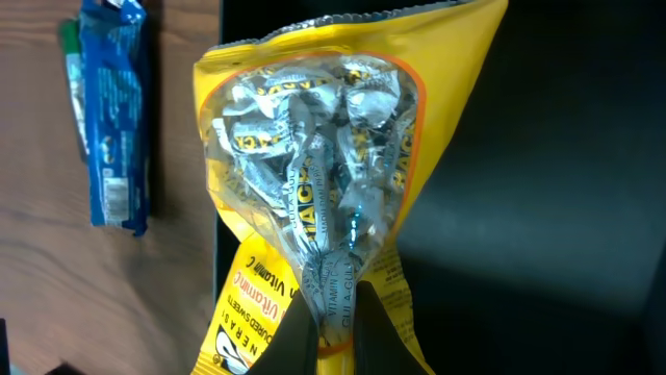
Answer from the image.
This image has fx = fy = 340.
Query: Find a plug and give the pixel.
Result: no plug in view
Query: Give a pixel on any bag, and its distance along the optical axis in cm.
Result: (313, 178), 8.4 cm
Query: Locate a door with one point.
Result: no door in view
